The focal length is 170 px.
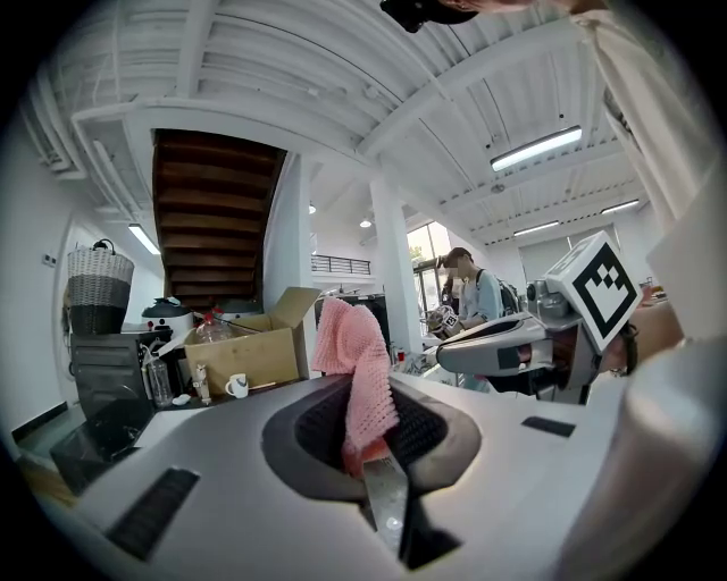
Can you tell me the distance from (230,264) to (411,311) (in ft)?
7.428

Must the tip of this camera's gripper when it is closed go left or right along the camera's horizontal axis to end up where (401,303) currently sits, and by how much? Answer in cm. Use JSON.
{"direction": "right", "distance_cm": 32.1}

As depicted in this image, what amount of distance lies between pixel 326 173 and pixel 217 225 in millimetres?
2079

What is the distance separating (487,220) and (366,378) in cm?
470.7

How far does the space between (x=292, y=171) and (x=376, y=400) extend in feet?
6.558

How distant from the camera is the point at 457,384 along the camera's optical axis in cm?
98.3

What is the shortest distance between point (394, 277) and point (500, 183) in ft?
6.382

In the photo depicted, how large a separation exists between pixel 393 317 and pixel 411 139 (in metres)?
1.904

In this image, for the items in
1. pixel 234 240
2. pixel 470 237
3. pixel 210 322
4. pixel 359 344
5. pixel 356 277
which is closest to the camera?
pixel 359 344

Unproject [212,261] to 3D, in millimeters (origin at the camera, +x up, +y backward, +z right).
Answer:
(374, -1734, -1918)

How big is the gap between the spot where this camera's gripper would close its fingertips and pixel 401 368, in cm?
124.5

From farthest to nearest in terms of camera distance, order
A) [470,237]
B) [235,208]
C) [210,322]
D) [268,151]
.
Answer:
1. [470,237]
2. [235,208]
3. [268,151]
4. [210,322]

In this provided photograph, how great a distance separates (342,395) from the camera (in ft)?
0.276

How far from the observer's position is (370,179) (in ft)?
5.666

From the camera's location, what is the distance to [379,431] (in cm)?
7.5

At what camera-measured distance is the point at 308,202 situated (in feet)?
4.200

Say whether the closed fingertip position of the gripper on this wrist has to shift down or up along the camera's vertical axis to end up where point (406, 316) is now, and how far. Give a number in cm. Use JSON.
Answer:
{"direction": "down", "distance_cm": 16.9}

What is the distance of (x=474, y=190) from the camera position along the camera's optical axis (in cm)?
228.0

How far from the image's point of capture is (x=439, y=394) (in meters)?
0.070

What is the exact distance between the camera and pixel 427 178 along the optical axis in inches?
82.98

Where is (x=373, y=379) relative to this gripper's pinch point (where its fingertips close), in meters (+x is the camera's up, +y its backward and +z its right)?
(0.007, 0.025, -0.004)

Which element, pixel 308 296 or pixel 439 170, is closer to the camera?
pixel 308 296

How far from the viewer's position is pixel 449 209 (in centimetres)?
267.7

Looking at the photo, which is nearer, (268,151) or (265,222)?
(268,151)

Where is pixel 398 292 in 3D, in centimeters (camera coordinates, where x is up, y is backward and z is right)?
(-1.1, -155.9, 30.3)

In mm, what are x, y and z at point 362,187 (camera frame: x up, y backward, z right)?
(2151, -3249, -46)

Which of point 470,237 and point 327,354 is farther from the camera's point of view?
point 470,237
